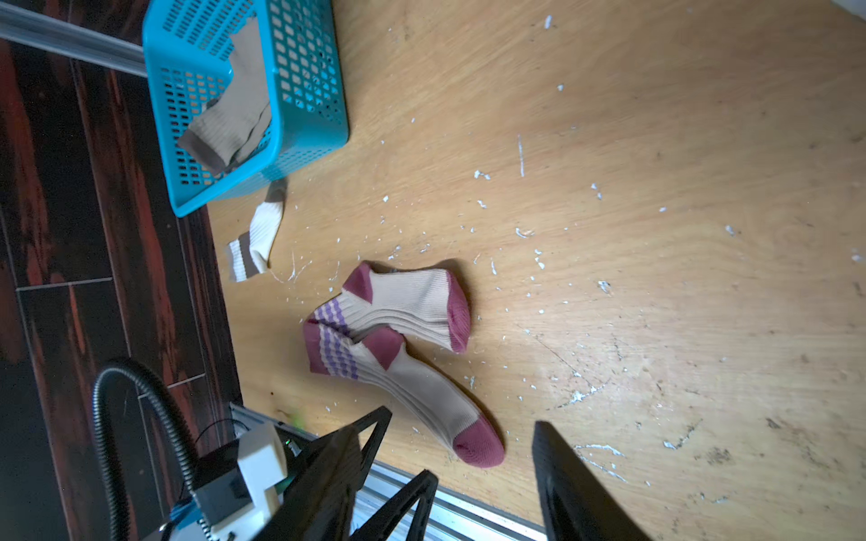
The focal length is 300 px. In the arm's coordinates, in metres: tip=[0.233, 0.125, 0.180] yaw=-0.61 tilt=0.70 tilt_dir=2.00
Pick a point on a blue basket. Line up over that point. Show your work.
Blue basket: at (310, 93)
Where the gripper would land: (572, 313)
Offset right in the picture ~ -0.241 m
Offset up in the picture ~ 0.184 m
Picture right, in the arm's axes = (cos(yaw), sin(yaw)) = (cos(-0.61), sin(-0.61)) = (0.820, -0.573)
Picture up, in the arm's axes = (-sin(yaw), cos(yaw)) = (0.573, 0.820)
Move = offset right * picture right + offset up * picture up = -0.241 * (0.820, -0.573) + 0.184 * (0.573, 0.820) = (-0.092, 0.289) m
New position = tip + move = (0.233, 0.125) + (-0.092, 0.289) = (0.141, 0.414) m
Length of the move = sqrt((-0.092)**2 + 0.289**2) = 0.303 m
Lined up to begin with (within 0.02 m)? 0.303 >= 0.02, so no
